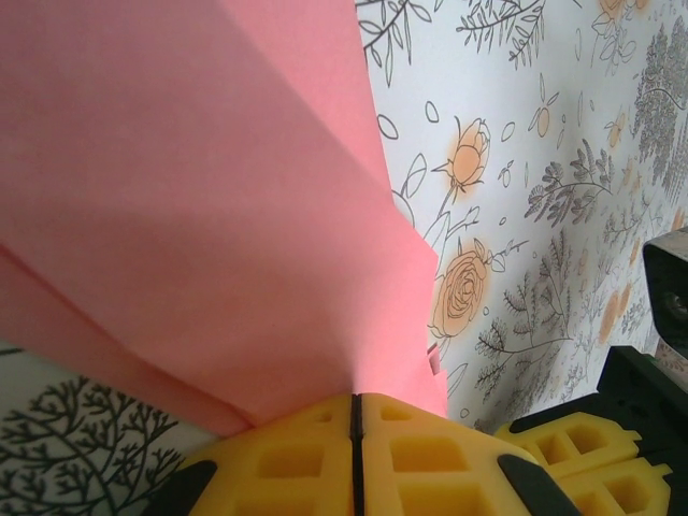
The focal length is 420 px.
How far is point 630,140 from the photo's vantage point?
0.733 ft

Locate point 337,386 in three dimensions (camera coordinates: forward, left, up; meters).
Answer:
(0.089, 0.002, -0.027)

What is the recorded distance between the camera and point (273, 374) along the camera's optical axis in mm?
76

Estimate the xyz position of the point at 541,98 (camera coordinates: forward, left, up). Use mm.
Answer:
(133, -62, 51)

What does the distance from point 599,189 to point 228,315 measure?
0.660ft

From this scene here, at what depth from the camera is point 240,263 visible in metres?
0.065

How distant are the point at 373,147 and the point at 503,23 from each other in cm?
5.9

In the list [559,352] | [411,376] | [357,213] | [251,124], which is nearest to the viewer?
[251,124]

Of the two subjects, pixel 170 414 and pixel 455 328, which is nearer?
pixel 170 414

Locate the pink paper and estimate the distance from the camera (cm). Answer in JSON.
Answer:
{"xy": [204, 204], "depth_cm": 5.8}

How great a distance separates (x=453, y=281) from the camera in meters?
0.118

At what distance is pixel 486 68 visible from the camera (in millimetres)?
106

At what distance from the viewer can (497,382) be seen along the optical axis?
160 millimetres

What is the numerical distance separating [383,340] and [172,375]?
4.9cm

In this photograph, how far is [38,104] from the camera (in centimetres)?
4.4

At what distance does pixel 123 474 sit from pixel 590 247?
224 millimetres

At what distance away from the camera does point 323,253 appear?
0.254 ft

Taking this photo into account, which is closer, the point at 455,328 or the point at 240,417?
the point at 240,417
